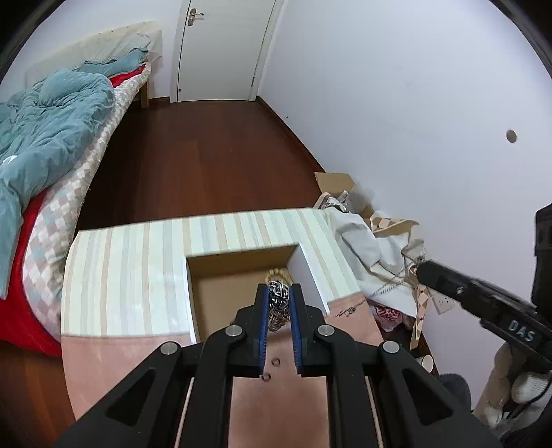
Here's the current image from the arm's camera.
Prompt: Looking at this photo, what's the depth of point 190,179? [centimeters] Reply in plain English.
Response: The distance between the lens and point 190,179 is 107.7 centimetres.

Prompt: Need the farther of point 209,308 and point 279,302 from the camera. Reply in plain English.
Response: Of point 209,308 and point 279,302, the more remote from the camera is point 209,308.

Prompt: Which one is less deep in the scene, the striped box at pixel 138,269 or point 147,165? Reply in plain English.
Response: For the striped box at pixel 138,269 versus point 147,165, closer to the camera is the striped box at pixel 138,269.

Prompt: depth from camera for point 437,124
[centimeters] Reply in plain English.
Response: In this image, the depth of point 437,124 is roughly 56.4 centimetres.

Prompt: When you look at this picture and think about how far things are from the camera, which would you say is nearer, point 227,165 or point 362,236? Reply in plain English.
Response: Point 227,165 and point 362,236 differ in depth, and the closer of them is point 362,236.

Prompt: Between point 190,179 and the striped box at pixel 138,269, what's the distance? [centimeters] Reply in plain English.
Response: The 3D distance between point 190,179 and the striped box at pixel 138,269 comes to 89.2 centimetres.

